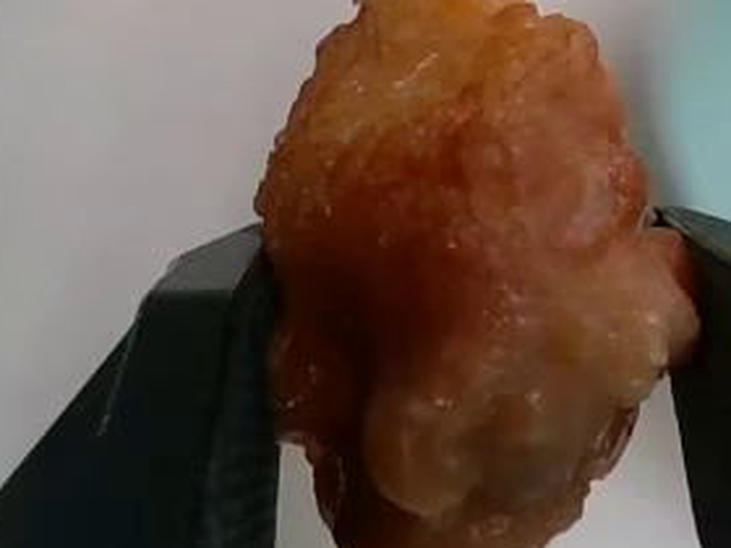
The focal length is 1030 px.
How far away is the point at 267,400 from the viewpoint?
0.277 feet

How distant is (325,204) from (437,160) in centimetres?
1.0

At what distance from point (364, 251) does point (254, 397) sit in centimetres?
1.4

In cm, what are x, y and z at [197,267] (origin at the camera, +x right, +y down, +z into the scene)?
(-1.3, -0.1, 8.4)

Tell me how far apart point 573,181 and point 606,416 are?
1.8 centimetres

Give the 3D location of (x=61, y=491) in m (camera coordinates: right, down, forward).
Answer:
(-0.019, 0.013, 0.067)

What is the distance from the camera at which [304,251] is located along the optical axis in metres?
0.085

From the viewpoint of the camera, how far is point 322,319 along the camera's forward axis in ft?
0.280

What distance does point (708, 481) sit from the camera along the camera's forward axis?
0.084m

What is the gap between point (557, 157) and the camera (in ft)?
0.260

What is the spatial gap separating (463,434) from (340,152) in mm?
24

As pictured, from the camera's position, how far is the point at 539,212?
3.04 inches

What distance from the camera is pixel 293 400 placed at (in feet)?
0.289

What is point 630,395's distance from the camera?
0.255 feet

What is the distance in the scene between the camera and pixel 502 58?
0.274 feet

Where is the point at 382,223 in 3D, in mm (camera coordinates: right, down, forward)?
(1, -4, 80)
